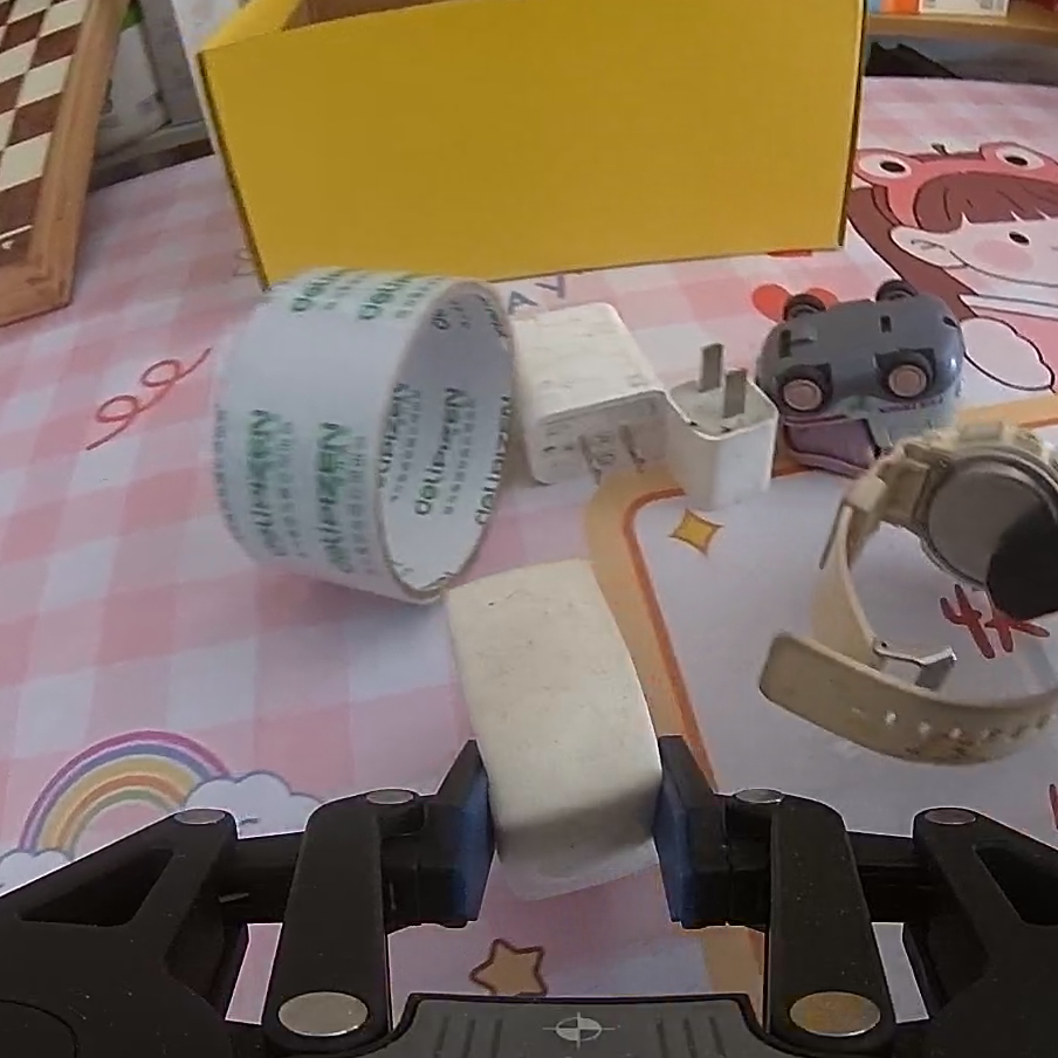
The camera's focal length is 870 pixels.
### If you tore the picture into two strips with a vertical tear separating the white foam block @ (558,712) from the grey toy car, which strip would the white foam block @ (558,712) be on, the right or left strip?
left

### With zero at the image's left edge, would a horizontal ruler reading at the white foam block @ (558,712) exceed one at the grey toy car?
no

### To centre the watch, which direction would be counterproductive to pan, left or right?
left

